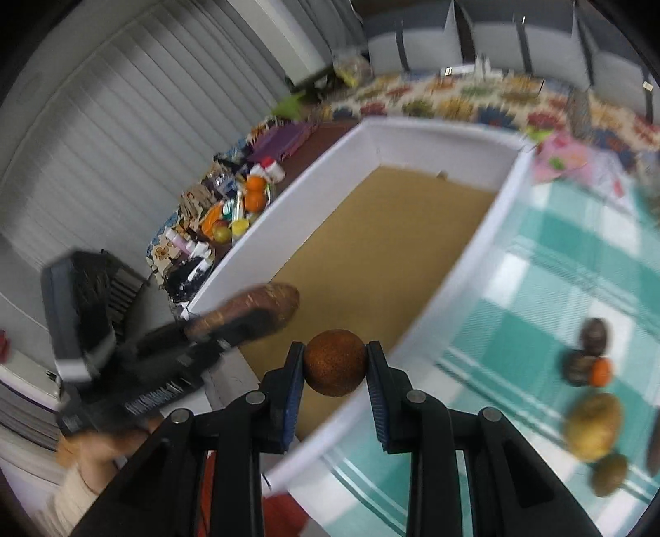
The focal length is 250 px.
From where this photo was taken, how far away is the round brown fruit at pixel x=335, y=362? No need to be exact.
11 cm

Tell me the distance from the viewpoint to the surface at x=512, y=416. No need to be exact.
18 cm

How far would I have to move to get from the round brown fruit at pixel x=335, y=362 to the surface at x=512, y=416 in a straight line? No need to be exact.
22 cm

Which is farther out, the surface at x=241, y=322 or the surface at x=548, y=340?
The surface at x=548, y=340

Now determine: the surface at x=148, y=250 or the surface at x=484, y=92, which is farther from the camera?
The surface at x=148, y=250

